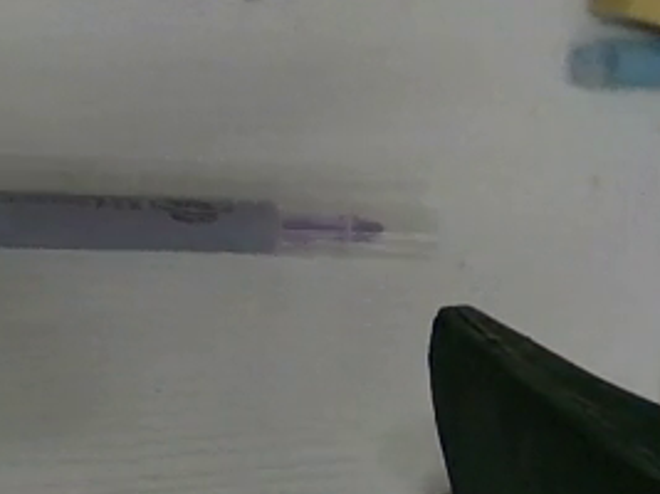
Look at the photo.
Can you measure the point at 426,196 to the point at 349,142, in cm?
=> 2.4 centimetres
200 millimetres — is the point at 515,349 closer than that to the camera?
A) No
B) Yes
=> B) Yes
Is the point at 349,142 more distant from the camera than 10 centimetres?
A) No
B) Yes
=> B) Yes
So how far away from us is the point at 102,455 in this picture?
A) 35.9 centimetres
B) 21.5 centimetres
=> B) 21.5 centimetres
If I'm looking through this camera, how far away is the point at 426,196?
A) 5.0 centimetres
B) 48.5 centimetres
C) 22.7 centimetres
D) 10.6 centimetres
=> C) 22.7 centimetres
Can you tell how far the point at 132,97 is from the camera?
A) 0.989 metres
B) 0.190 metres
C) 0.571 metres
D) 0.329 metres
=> B) 0.190 metres
